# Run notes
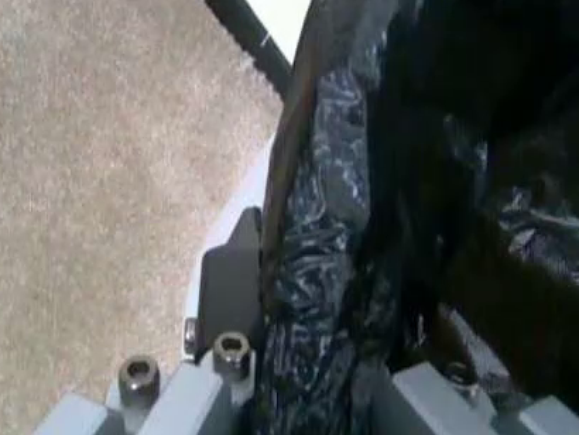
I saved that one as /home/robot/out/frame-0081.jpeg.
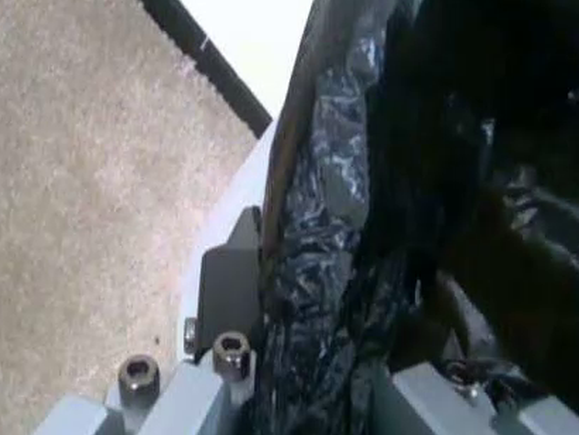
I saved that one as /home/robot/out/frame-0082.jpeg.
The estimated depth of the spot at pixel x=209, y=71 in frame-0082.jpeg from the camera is 28 inches.
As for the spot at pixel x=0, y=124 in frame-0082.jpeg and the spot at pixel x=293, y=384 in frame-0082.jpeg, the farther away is the spot at pixel x=0, y=124 in frame-0082.jpeg.
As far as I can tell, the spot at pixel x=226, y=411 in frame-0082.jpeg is 3 inches from the camera.
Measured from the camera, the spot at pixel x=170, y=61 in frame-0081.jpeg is 23 inches away.
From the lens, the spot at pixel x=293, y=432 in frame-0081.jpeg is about 3 inches away.
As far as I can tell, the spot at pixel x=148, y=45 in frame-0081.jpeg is 22 inches from the camera.
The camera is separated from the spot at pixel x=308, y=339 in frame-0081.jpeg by 3 inches.
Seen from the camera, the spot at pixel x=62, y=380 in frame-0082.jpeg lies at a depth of 20 inches.
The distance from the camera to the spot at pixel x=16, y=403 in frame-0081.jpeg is 17 inches.
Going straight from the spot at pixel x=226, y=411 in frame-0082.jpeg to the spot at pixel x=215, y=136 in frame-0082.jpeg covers 27 inches.
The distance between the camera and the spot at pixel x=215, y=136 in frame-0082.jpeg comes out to 29 inches.
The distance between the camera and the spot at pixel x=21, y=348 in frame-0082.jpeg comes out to 19 inches.
